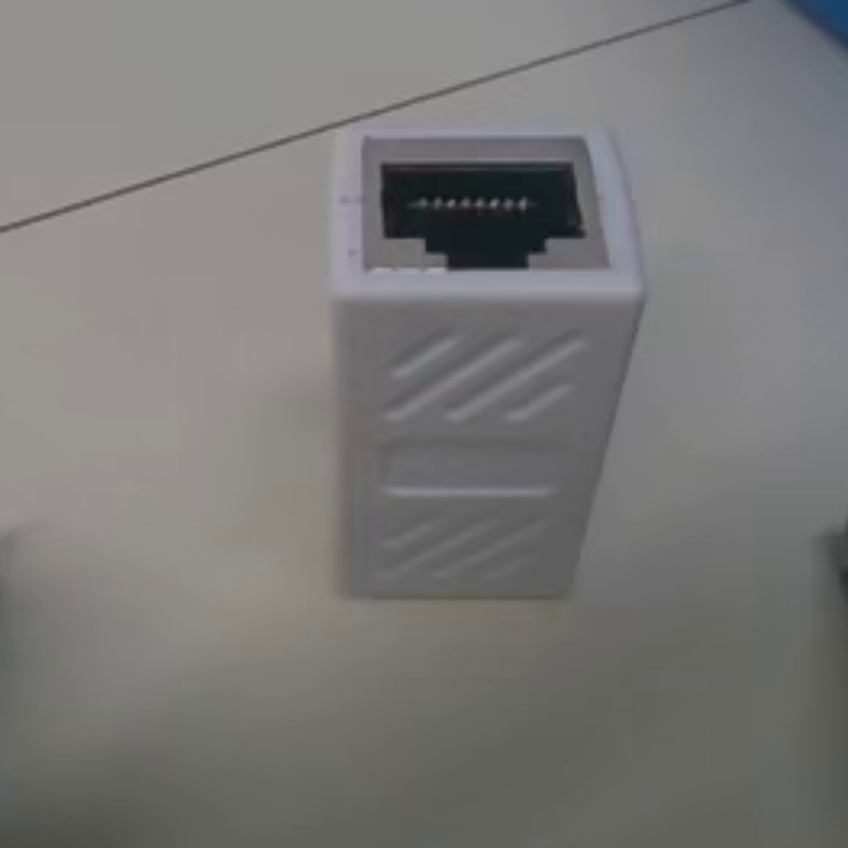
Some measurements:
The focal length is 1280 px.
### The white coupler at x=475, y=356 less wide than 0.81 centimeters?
no

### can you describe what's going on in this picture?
a white ethernet coupler is standing on end on a pale, plain surface, with its dark socket facing up. a thin dark line runs across the surface behind it, and there's a bit of blue in the top right corner. dark blurry shapes show at the left and right edges, probably the gripper's fingers.

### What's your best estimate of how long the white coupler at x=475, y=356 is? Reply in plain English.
I'd put the white coupler at x=475, y=356 at 3.7 centimeters.

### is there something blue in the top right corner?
yes, a bit of blue

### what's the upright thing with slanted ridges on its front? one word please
coupler

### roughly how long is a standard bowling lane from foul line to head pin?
about 60 feet, or 18 metres

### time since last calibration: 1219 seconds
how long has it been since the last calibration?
it's been 1219 seconds since the last calibration.

